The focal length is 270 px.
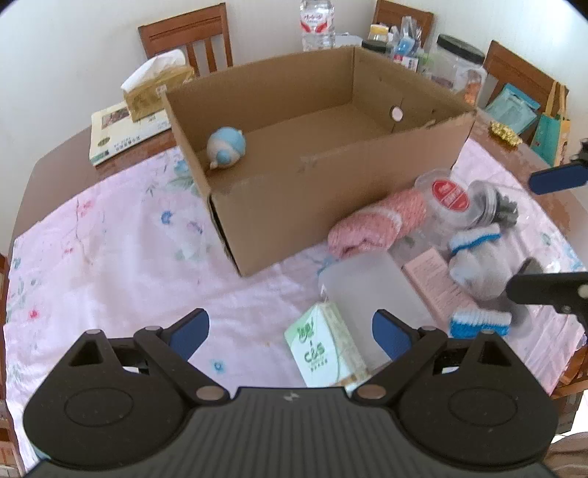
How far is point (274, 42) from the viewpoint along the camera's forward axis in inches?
42.59

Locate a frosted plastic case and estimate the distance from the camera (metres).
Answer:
(368, 291), 0.192 metres

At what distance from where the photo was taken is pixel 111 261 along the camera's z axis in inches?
9.93

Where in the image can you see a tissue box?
(158, 88)

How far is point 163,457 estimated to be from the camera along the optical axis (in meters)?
0.035

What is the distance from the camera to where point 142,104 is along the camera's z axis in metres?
0.369

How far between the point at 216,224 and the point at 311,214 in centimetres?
7.5

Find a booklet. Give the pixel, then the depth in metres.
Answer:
(125,132), 0.374 metres

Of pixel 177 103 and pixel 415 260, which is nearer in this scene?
pixel 415 260

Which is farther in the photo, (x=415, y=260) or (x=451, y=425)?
(x=415, y=260)

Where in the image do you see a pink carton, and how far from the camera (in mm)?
(437, 287), 199 mm

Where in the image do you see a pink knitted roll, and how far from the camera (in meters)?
(379,221), 0.199 meters

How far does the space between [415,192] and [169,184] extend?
0.280 meters

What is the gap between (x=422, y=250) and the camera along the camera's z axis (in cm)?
24.9

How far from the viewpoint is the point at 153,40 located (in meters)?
0.790

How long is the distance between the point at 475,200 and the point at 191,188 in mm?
324

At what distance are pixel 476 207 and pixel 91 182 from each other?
20.35 inches

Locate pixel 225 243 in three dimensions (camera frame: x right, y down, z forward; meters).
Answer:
(-0.047, -0.003, 0.192)

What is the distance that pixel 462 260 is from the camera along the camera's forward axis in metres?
0.194

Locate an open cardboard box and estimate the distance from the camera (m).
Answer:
[331,177], 0.184 m

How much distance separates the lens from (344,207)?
22.5cm

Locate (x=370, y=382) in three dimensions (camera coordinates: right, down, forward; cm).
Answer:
(2.0, 3.4, 6.2)

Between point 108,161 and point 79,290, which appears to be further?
point 108,161
